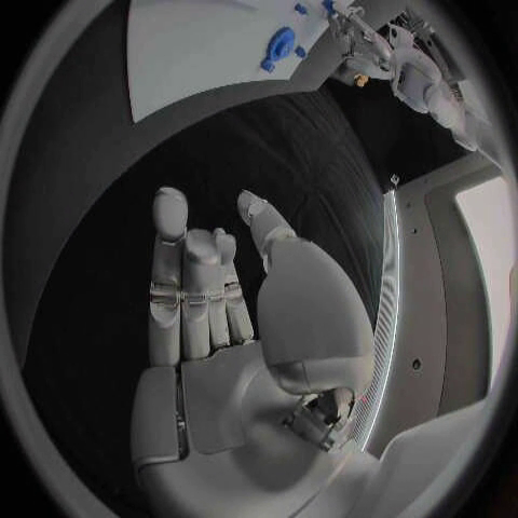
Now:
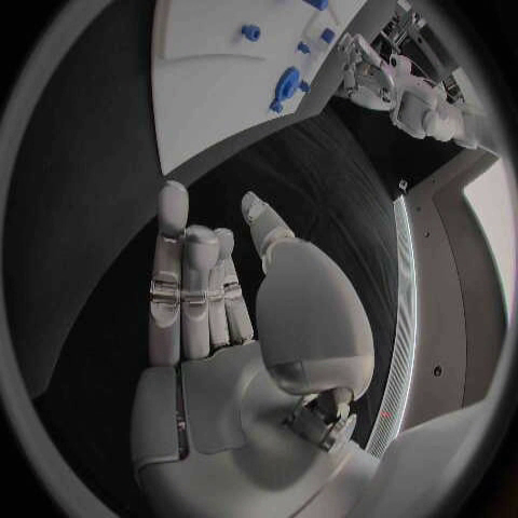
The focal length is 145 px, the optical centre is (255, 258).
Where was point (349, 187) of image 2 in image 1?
[339, 171]
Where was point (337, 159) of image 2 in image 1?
[330, 141]
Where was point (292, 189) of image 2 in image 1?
[281, 164]
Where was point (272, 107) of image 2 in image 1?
[263, 65]
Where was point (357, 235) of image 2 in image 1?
[344, 220]
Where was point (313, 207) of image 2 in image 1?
[301, 185]
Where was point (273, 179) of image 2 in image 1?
[262, 152]
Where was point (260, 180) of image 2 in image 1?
[248, 151]
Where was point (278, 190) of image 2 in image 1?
[266, 163]
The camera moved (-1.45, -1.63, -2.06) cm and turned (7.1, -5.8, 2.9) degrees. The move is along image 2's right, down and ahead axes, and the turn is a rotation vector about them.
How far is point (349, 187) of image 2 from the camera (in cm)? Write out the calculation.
In image 1: (339, 171)
Lens distortion: too large to triangulate
Depth ≈ 116.4 cm
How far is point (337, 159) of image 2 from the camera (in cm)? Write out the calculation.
In image 1: (330, 141)
Lens distortion: too large to triangulate
Depth ≈ 123.1 cm
